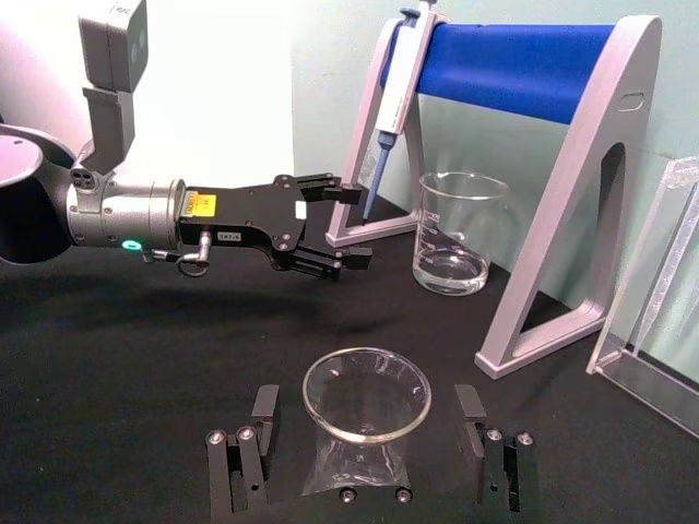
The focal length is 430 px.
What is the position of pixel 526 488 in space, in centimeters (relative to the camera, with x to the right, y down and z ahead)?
(5.2, 6.5, 12.3)

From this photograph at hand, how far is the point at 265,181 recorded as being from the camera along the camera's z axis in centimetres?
111.3

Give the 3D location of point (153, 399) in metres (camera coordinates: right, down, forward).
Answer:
(-0.150, 0.106, 0.331)

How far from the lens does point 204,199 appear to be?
0.337m

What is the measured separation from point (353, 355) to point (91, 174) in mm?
237

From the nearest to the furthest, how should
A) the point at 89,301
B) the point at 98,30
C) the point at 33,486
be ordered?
the point at 98,30
the point at 33,486
the point at 89,301

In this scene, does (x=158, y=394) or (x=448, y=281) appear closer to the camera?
(x=158, y=394)

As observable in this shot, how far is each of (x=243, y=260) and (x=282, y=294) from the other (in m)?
0.094

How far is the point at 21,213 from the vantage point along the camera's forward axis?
0.297 meters

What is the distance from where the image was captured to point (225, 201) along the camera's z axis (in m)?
0.339

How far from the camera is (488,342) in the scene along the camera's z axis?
0.366 meters

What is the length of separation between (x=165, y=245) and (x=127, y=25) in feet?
0.514

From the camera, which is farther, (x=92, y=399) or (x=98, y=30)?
(x=92, y=399)

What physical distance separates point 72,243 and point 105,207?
0.045m

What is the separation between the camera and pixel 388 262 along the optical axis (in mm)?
540

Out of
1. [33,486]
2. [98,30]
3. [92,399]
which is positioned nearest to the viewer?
[98,30]

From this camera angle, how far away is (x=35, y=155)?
0.298 m

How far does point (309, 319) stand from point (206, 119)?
723 millimetres

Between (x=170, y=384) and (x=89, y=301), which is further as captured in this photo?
(x=89, y=301)

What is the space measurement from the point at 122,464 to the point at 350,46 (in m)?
0.716

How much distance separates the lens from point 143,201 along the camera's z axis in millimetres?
312

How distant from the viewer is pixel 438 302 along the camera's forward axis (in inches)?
18.22

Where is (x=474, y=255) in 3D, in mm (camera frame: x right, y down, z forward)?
(138, -7, 465)
